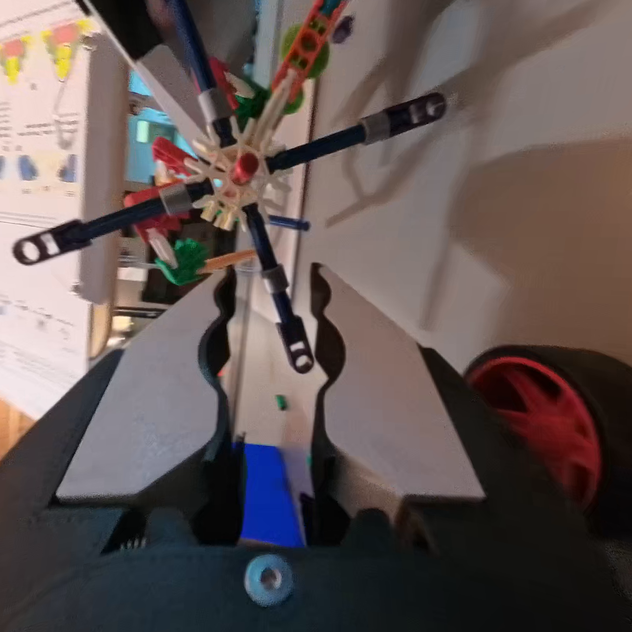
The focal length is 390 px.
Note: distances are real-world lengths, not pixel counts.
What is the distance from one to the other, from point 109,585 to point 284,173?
134 mm

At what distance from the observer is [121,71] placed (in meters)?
0.290

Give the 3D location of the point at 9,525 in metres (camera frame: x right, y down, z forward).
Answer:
(-0.047, 0.031, 0.054)

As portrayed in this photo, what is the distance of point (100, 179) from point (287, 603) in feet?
1.102

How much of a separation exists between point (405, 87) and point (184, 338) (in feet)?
0.542

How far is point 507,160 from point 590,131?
25mm

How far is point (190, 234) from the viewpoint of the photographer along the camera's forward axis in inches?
52.18

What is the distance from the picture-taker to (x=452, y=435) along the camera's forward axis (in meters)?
0.076

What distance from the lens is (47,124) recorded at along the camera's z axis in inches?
13.04

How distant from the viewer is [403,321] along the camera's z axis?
0.177 metres

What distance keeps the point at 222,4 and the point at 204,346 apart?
0.157 metres

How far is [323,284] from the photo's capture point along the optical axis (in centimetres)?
12.4

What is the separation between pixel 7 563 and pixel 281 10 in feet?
1.888

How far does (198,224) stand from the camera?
4.478 feet

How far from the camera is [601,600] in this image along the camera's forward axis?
0.056 m

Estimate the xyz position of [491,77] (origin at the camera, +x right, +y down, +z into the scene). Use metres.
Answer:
(0.058, -0.081, 0.138)

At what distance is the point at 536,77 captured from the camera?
12.1 centimetres

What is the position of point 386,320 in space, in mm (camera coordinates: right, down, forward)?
(18, 1, 106)
